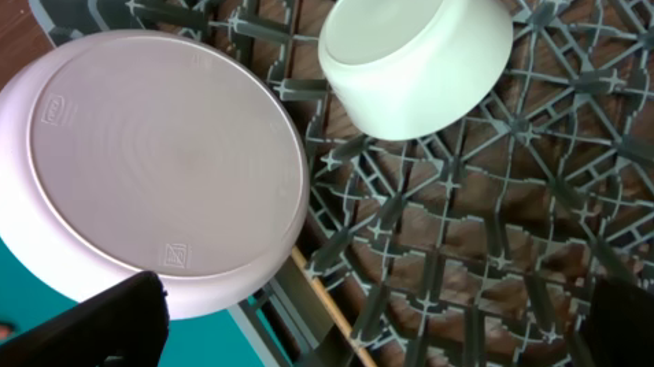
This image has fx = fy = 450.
How far apart sideways are the gripper tips and the point at (147, 167), and in what direction? In millimetres, please.
Left by 123 mm

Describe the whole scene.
A large pale pinkish round dish and a smaller pale green one lie in a grey-green plastic rack with a lattice base. Brown wood-like surface shows through the gaps, and a patch of teal is visible at the lower left. Dark gripper fingers poke in at the bottom corners.

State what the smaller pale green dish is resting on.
The grey-green lattice rack

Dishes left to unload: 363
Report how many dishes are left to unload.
363 dishes

the point at (339, 319) less than 100 mm from the end effector fingertips
No

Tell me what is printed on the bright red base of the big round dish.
The base of the big round dish isn't bright red; it's a pale pinkish color with small molded marks.

